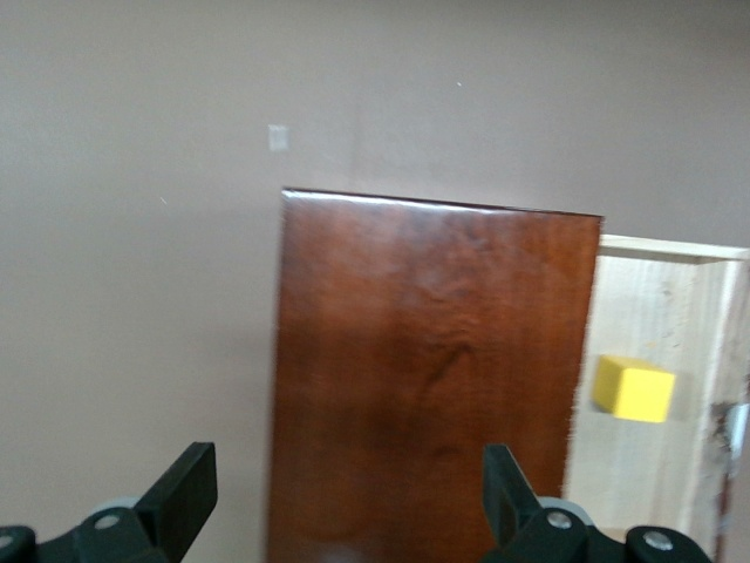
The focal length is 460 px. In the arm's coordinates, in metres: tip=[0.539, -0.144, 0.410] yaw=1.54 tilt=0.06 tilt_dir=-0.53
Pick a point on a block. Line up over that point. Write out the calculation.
Block: pixel (633, 388)
Where the gripper would land: (373, 326)
Offset right in the picture ≈ 0.238 m
Offset up in the picture ≈ -0.075 m
Picture right, in the arm's axes = (cos(yaw), sin(yaw)) = (cos(1.54), sin(1.54)) = (0.031, 1.000)
Picture up, in the arm's axes = (-sin(yaw), cos(yaw)) = (-1.000, 0.031)
Move = offset right * picture right + offset up * picture up = 0.238 * (0.031, 1.000) + (-0.075) * (-1.000, 0.031) = (0.082, 0.236) m
Goal = tip + move = (0.539, -0.144) + (0.082, 0.236) = (0.621, 0.092) m
Distance to move = sqrt(0.082^2 + 0.236^2) = 0.250 m
Lined up already (within 0.02 m)? 0.250 >= 0.02, so no
